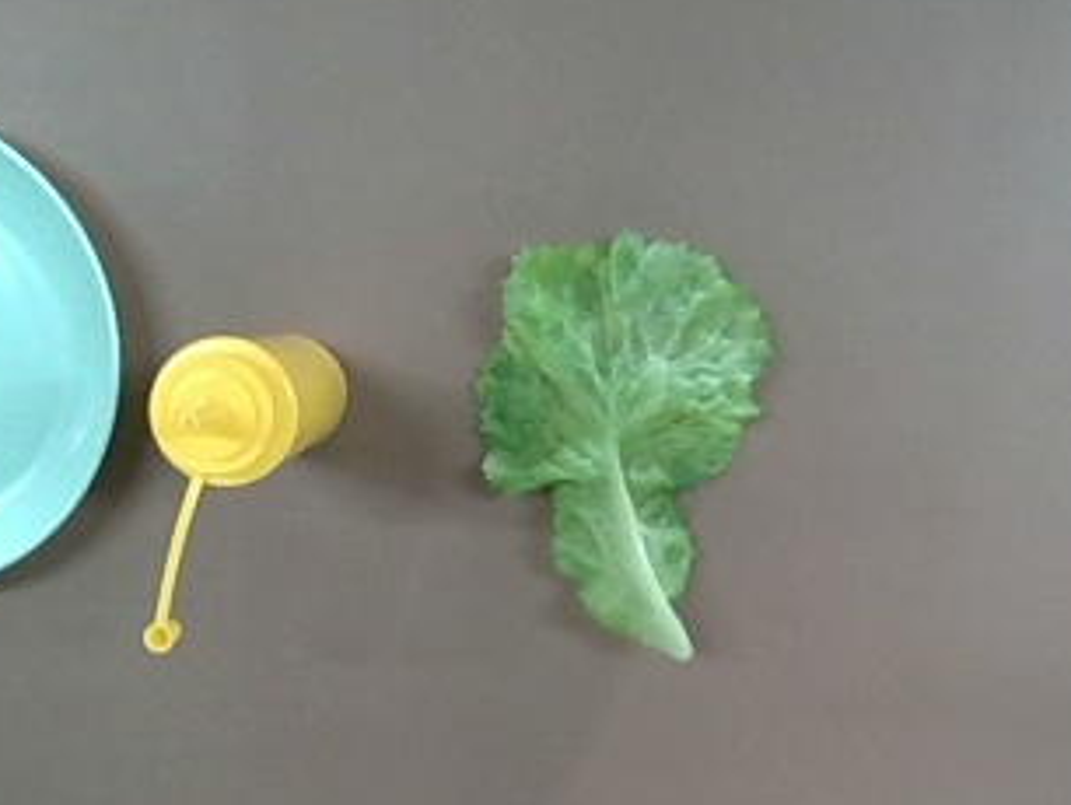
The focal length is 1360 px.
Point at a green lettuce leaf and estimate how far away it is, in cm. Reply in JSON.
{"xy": [628, 362], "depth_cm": 54.8}
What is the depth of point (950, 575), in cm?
57.8
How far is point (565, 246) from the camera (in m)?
0.56
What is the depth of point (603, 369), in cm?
54.8
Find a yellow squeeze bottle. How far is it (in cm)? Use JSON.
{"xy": [239, 400], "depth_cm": 42.1}
